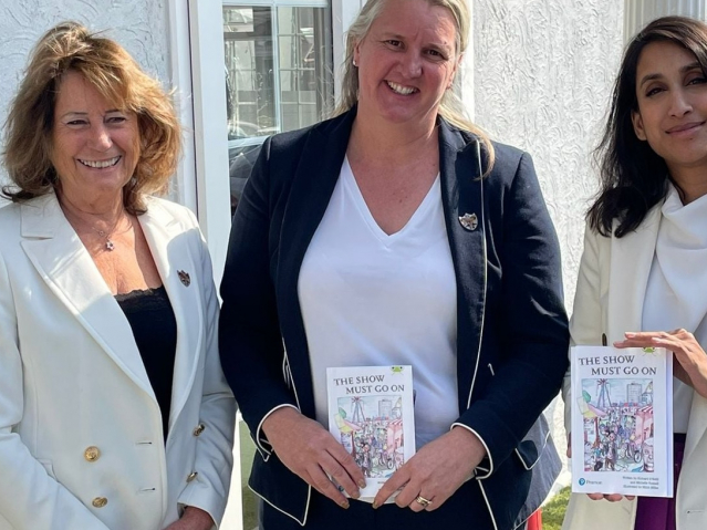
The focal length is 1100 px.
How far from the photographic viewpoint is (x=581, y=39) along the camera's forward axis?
6.28m

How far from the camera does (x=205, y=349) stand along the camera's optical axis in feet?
8.71

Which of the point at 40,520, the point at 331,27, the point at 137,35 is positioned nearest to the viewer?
the point at 40,520

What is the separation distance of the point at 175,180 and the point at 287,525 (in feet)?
4.88

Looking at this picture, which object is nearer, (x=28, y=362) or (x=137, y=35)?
(x=28, y=362)

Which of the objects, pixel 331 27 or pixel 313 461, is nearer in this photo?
pixel 313 461

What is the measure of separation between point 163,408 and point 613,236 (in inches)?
44.5

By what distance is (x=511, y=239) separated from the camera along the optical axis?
253 centimetres

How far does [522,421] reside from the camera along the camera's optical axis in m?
2.46

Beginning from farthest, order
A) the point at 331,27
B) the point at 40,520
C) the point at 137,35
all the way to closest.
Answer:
the point at 331,27
the point at 137,35
the point at 40,520

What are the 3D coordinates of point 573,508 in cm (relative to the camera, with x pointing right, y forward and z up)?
(53, 262, -58)

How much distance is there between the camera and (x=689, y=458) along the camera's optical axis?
2394mm

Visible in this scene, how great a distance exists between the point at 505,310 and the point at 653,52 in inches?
27.0

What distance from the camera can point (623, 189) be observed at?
2.60m

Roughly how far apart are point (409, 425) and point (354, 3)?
2.66m

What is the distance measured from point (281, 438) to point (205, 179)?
1.52 metres

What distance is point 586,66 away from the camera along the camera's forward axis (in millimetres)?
6362

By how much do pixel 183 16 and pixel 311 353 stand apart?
1.58 m

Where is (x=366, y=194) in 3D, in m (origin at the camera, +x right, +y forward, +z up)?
(0.03, 2.57, 0.17)

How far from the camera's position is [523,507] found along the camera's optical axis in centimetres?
255

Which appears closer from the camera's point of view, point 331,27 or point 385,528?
point 385,528

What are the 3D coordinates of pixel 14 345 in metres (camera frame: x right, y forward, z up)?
(-0.71, 2.34, -0.17)

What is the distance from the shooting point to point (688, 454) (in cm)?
239
